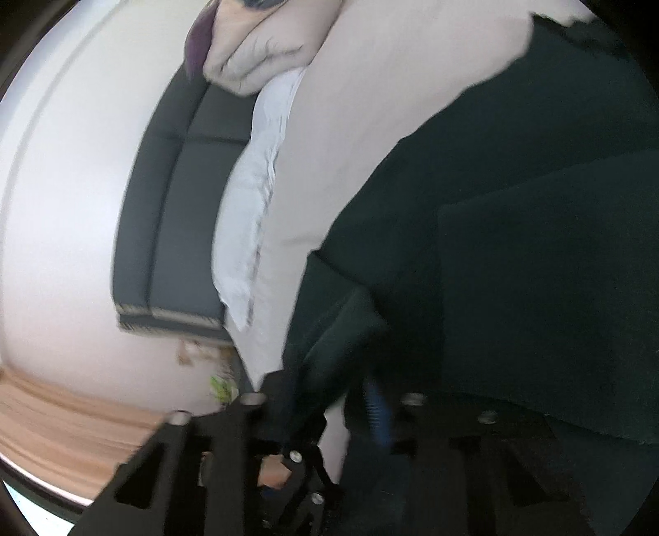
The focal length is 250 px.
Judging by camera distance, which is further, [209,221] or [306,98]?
[209,221]

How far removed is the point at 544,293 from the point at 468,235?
0.051 meters

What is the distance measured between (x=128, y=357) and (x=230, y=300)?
1109mm

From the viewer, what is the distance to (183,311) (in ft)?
3.358

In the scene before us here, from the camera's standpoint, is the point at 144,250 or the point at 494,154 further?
the point at 144,250

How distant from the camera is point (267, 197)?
716mm

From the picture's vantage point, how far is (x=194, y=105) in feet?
2.913

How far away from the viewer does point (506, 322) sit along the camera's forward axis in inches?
3.63

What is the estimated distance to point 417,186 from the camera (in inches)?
6.49

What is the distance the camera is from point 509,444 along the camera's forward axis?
51mm

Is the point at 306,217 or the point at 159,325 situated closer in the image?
the point at 306,217

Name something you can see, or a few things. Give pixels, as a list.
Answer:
- garment [329, 342]

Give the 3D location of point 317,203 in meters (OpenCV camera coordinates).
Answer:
(-0.019, -0.121, 0.365)

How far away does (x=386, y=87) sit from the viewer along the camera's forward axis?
227 mm

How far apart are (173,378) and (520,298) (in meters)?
1.679

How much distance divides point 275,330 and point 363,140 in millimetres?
374

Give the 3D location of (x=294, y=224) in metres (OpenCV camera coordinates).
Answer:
(-0.065, -0.109, 0.449)

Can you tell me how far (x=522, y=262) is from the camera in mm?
88
